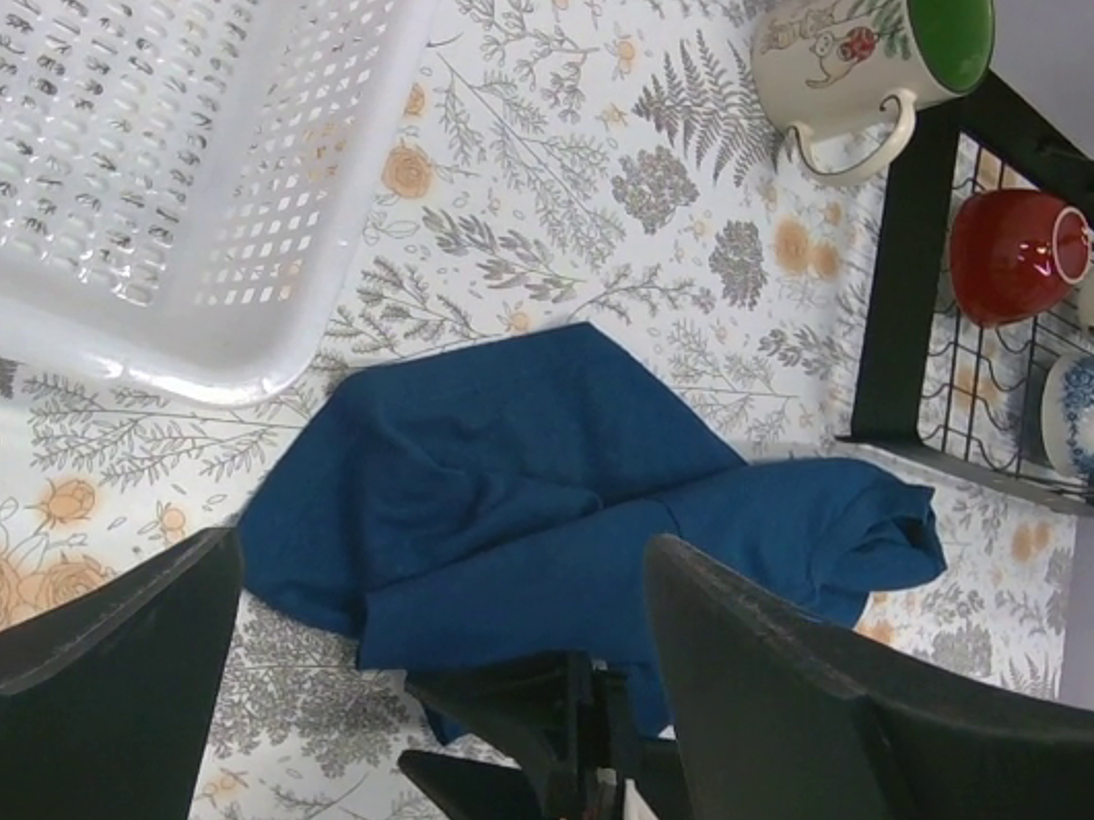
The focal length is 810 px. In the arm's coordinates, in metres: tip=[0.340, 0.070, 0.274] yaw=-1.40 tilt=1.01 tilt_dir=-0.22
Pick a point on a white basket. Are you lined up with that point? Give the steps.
White basket: pixel (87, 161)
Going straight down, the gripper lands at: (150, 501)
Gap right in the image: about -0.031 m
Gap up in the image: about 0.146 m
Image right, in the arm's axes = (cos(yaw), sin(yaw)) = (cos(-1.40), sin(-1.40)) = (0.170, -0.985)
Image up, in the arm's axes = (-sin(yaw), cos(yaw)) = (0.985, 0.170)
Move = gap right * image right + gap up * image up = -0.031 * (0.170, -0.985) + 0.146 * (0.985, 0.170) = (0.139, 0.055) m
Goal = tip + move = (0.340, 0.070) + (0.139, 0.055) = (0.479, 0.125) m
Length of the move = sqrt(0.139^2 + 0.055^2) = 0.149 m
Lined up (within 0.02 m)? 0.149 >= 0.02, so no
